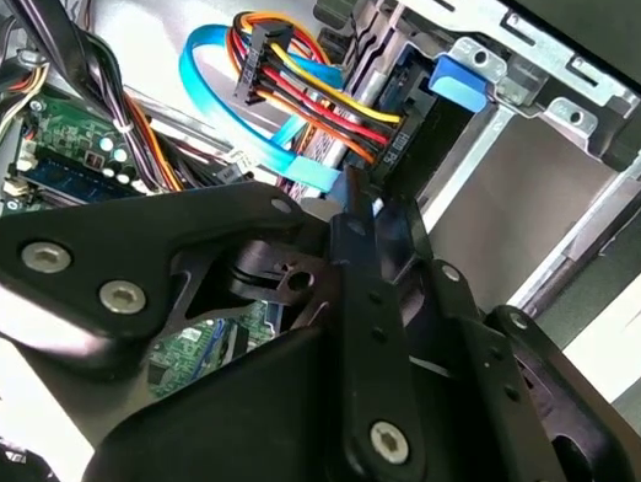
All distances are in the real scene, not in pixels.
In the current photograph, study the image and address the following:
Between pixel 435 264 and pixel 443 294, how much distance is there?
1.2 cm

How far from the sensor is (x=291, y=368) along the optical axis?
7.9cm

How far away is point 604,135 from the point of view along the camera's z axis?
140mm

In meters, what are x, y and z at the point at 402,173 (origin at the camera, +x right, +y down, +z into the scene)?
(0.027, -0.022, 0.157)

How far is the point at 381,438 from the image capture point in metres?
0.06

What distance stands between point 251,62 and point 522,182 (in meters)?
0.14

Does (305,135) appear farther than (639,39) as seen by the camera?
Yes

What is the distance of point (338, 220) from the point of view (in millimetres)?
116

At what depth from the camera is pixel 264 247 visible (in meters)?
0.10

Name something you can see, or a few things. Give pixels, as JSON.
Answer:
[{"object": "blue data cable", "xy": [251, 133]}]

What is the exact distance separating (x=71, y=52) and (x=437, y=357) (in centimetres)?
16.8

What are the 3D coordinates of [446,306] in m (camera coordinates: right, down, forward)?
(0.028, 0.015, 0.107)

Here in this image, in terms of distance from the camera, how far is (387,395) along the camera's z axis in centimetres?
7.2

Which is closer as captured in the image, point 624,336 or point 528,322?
point 528,322

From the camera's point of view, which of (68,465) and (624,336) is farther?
(624,336)

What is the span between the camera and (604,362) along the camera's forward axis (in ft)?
1.34

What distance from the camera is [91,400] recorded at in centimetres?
6.7

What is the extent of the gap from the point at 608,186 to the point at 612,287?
34 millimetres
